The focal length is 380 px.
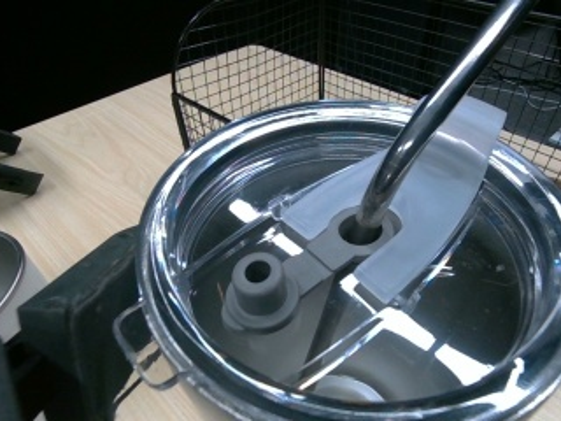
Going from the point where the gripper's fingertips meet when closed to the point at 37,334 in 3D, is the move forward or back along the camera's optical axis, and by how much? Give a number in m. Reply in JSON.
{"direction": "back", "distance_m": 0.051}

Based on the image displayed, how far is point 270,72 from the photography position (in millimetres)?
604

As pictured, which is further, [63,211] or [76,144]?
[76,144]

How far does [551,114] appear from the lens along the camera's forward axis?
1.613m

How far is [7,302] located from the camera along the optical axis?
0.614 ft

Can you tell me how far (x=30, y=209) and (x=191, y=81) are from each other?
0.298 m

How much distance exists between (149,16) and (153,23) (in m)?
0.023

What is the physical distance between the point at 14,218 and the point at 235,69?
1.250 ft

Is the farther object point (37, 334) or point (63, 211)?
point (63, 211)

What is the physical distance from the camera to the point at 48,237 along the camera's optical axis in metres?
0.362

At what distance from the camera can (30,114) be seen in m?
1.027

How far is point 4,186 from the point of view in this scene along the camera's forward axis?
1.252 feet

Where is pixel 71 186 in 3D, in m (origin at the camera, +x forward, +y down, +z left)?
(0.416, -0.025, 0.217)

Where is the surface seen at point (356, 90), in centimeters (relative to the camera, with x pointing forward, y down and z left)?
(55.0, -17.6, -11.3)

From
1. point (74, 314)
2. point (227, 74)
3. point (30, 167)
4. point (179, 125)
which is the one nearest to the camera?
point (74, 314)

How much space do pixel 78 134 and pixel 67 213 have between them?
0.154 m

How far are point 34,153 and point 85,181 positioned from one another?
0.321 ft

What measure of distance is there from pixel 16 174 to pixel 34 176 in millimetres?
15

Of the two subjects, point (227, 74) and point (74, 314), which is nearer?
point (74, 314)

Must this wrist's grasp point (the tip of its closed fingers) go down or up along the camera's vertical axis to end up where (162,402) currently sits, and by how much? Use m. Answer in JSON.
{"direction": "down", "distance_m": 0.113}

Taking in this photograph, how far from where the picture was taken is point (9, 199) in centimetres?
40.6

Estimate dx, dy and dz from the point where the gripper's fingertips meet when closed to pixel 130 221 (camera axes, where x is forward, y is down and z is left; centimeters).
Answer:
(25.9, 0.2, 15.9)

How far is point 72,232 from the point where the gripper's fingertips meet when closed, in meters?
0.328

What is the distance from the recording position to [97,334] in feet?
0.211

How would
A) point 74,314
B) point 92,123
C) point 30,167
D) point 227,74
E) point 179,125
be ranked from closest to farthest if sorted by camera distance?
point 74,314, point 179,125, point 30,167, point 92,123, point 227,74

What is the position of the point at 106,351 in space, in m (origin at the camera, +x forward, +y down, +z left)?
(0.067, 0.024, 0.029)

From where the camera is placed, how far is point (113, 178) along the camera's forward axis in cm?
42.4
